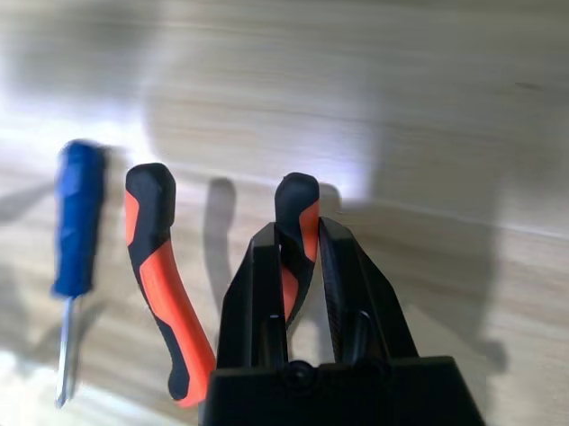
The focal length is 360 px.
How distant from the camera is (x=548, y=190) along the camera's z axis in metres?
0.15

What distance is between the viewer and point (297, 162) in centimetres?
18.7

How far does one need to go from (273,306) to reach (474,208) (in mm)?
118

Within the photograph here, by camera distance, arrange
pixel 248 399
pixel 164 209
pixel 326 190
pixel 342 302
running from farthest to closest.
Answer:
1. pixel 326 190
2. pixel 164 209
3. pixel 342 302
4. pixel 248 399

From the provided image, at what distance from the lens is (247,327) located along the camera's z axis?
0.09 metres

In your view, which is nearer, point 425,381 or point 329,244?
point 425,381

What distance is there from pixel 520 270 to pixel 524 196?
3.3 cm

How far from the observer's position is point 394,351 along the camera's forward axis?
0.08 m

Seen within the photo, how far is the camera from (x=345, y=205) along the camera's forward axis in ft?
0.58

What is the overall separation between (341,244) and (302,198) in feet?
0.07

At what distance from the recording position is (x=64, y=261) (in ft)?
0.68

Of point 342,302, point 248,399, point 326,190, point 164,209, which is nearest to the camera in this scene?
point 248,399

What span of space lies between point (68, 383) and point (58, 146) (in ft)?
0.50

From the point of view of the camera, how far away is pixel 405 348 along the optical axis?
0.08m

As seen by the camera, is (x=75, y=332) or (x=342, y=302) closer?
(x=342, y=302)

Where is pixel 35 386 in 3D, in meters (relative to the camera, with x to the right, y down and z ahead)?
(-0.165, 0.115, 0.229)

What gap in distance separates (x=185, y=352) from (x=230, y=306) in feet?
0.19

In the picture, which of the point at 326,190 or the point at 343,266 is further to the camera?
the point at 326,190

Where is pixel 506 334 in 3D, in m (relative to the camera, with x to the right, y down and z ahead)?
(0.101, 0.055, 0.160)

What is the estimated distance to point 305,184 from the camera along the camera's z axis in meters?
0.12

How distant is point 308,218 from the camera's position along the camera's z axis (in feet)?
0.41

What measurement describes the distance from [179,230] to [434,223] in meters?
0.14

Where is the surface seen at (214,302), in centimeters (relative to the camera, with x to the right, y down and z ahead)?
(-3.9, 5.0, 19.6)
